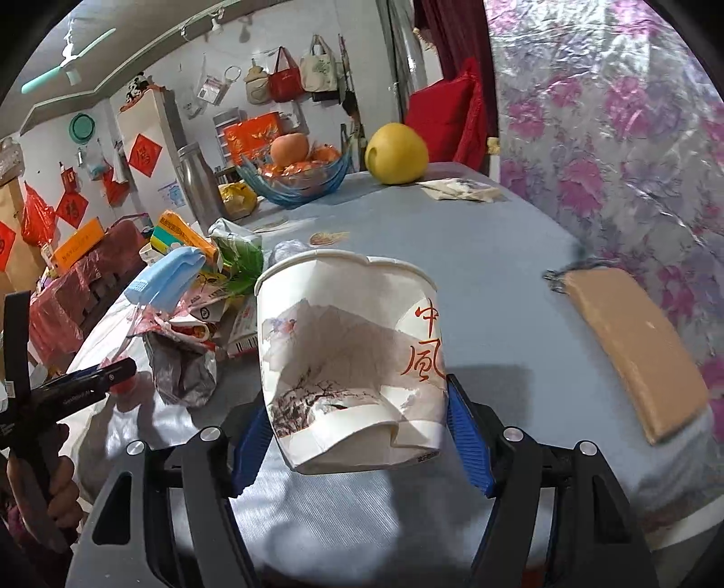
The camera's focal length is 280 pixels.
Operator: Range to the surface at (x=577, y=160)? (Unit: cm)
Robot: 33.1 centimeters
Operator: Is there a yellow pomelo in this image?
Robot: yes
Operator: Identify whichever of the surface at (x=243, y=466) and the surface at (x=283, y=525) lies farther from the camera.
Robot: the surface at (x=283, y=525)
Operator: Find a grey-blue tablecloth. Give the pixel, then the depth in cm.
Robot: (x=498, y=272), 24.8 centimeters
